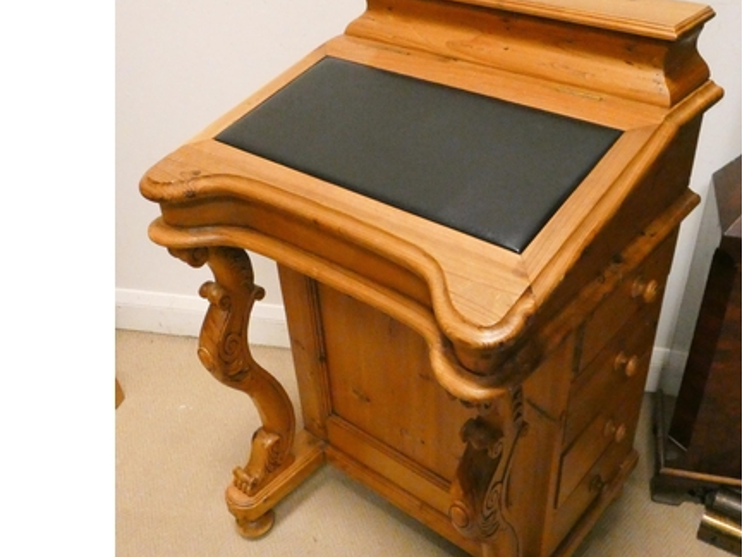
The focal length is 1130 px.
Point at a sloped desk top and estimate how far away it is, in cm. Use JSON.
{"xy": [425, 146], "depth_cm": 150.2}
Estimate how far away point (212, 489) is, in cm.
217.0
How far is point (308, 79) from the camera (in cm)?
167.2
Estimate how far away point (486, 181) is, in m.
1.44
